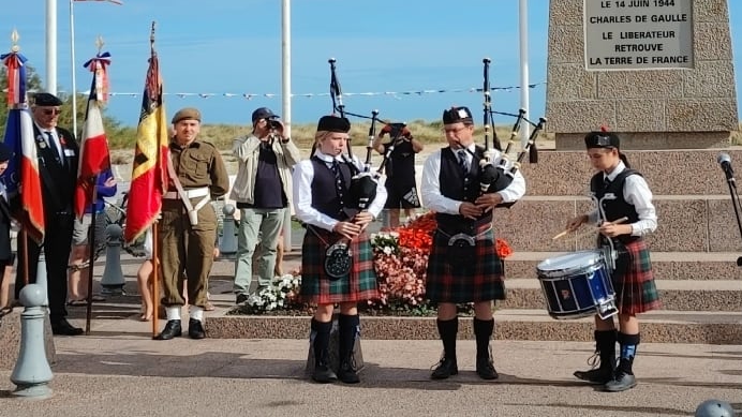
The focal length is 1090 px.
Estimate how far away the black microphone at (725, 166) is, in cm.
540.6
